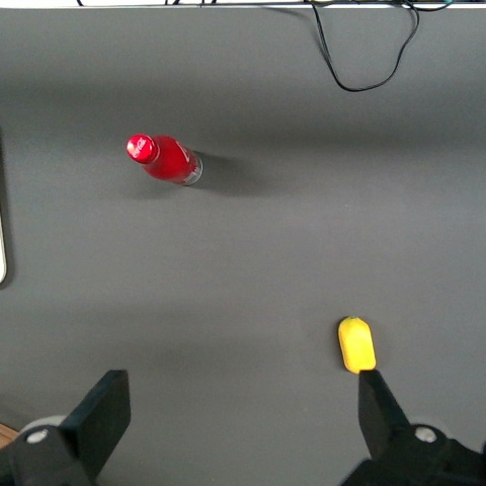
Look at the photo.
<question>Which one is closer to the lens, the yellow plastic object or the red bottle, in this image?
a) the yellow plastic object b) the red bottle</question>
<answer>b)</answer>
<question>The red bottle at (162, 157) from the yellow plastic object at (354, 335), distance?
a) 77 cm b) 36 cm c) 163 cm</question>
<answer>b)</answer>
